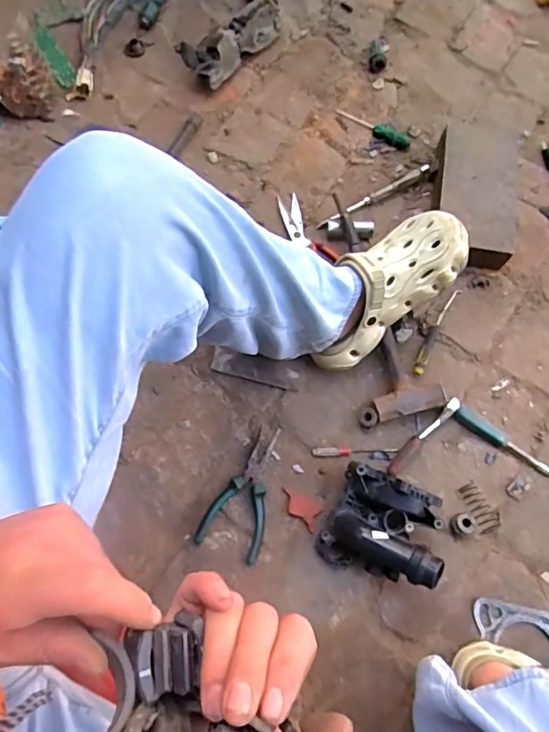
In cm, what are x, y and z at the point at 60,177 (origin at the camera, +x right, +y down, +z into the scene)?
(-14.4, -12.7, 35.5)

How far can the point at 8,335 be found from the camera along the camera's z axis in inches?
14.12

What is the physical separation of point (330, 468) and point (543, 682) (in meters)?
0.339

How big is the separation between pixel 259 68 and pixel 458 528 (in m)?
0.810

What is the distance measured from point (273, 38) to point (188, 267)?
2.265 feet

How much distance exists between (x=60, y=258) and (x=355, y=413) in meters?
0.498

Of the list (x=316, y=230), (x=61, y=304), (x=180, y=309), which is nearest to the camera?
(x=61, y=304)

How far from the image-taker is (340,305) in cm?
67.5

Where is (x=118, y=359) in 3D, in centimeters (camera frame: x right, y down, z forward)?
(-11.3, -0.5, 38.2)

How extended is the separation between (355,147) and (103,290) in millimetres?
669

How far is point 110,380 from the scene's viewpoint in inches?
15.24

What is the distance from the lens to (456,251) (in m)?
0.677

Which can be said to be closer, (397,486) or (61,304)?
(61,304)

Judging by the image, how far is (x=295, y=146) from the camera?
2.924 feet

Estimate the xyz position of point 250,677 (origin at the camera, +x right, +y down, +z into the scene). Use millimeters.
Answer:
(-10, 134, 227)

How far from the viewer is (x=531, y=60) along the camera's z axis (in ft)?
2.971

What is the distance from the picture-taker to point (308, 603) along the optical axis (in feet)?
2.270

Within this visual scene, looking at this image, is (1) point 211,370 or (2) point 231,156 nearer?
(1) point 211,370

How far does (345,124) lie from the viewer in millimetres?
893

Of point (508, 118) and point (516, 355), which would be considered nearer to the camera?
point (516, 355)

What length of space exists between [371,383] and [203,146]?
490 mm

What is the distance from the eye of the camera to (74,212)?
1.145ft

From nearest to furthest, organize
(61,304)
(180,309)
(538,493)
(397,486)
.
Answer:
(61,304) → (180,309) → (397,486) → (538,493)
